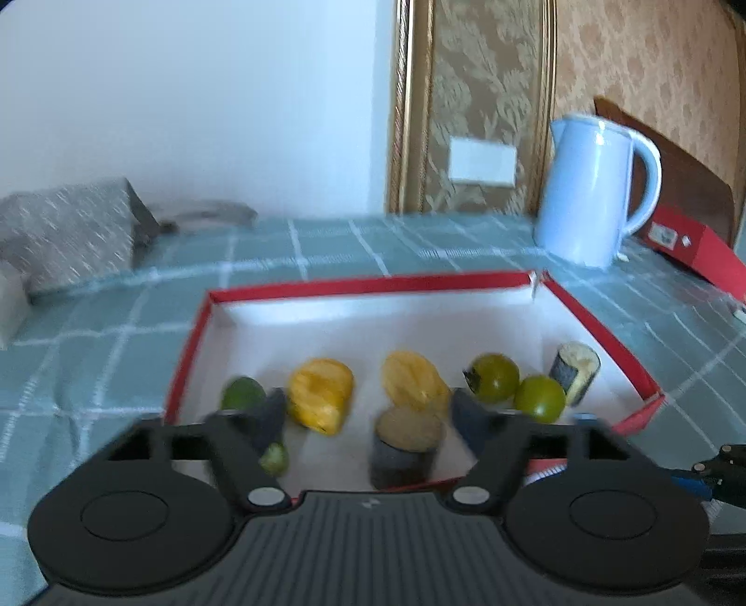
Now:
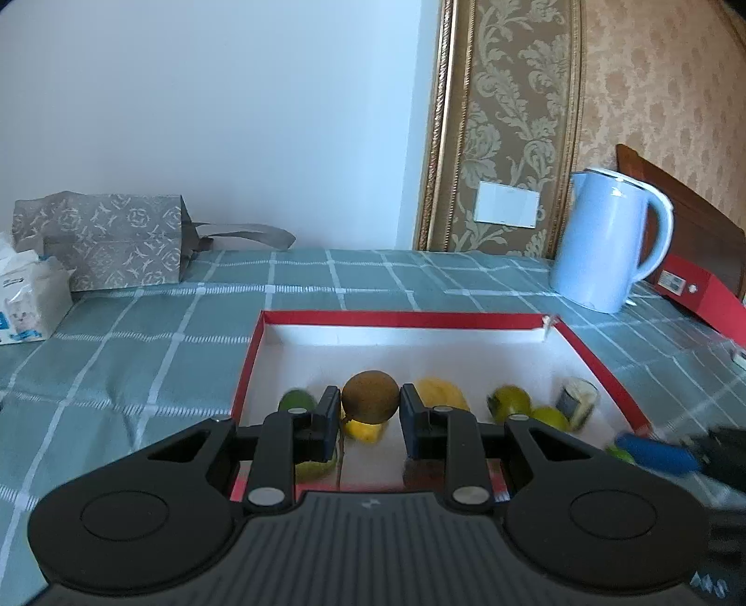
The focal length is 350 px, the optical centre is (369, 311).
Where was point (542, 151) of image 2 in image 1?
[516, 104]
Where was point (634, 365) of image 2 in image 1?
[633, 323]
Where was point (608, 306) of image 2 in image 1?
[599, 261]
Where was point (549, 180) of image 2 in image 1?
[526, 134]
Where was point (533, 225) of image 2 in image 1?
[511, 182]
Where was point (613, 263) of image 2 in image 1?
[601, 215]
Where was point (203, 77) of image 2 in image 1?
[154, 58]
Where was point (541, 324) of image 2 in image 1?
[528, 282]
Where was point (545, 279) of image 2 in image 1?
[528, 236]
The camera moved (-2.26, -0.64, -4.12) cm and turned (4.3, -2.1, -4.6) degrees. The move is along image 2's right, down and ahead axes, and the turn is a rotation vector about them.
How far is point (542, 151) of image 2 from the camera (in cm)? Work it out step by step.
In image 1: (516, 104)
Lens distortion: too large to triangulate
Estimated depth ≈ 68.5 cm
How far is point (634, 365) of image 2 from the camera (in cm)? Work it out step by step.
In image 1: (633, 323)
Lens distortion: too large to triangulate
Estimated depth ≈ 35.6 cm
